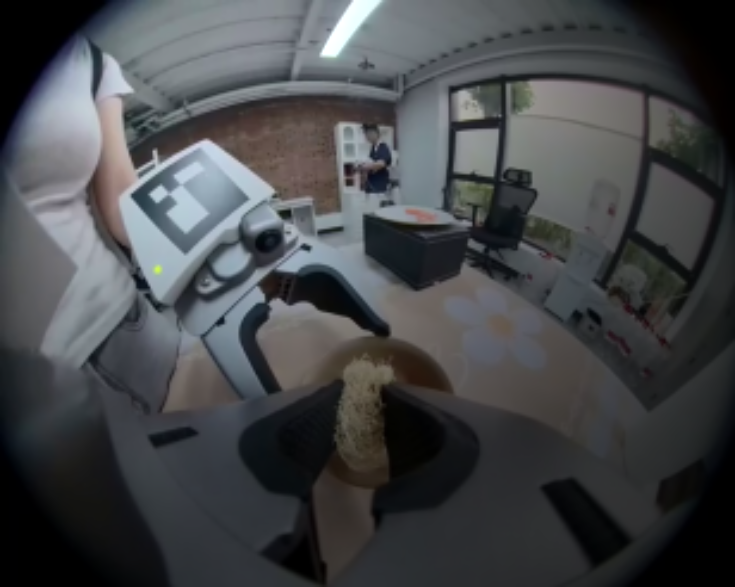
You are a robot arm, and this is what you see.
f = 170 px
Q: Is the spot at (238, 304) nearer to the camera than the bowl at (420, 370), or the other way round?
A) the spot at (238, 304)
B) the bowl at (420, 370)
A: A
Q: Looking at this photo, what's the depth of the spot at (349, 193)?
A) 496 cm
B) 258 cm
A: B
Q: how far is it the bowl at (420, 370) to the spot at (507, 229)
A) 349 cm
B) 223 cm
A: B
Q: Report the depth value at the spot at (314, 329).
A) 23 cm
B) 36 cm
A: A
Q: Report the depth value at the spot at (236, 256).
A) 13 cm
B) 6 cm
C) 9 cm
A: C
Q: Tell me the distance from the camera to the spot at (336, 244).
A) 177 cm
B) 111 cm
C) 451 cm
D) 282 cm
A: D
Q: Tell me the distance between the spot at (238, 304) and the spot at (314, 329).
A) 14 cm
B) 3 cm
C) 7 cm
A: A
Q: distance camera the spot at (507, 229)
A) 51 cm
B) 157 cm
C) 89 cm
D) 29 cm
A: B
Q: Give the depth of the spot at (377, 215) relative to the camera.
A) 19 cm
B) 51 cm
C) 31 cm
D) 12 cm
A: C
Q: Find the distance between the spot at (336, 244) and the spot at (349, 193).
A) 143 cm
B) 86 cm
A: B
